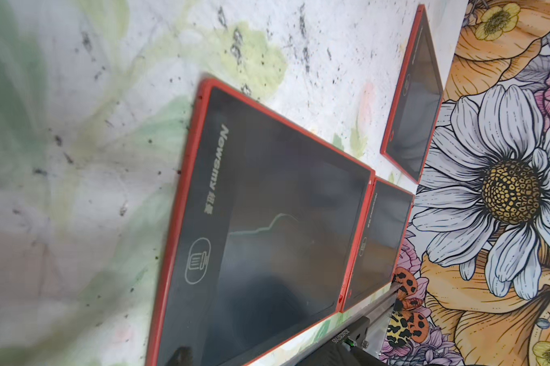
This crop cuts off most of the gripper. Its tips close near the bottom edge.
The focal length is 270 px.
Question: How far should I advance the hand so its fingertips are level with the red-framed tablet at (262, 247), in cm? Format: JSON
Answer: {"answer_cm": 7.3}

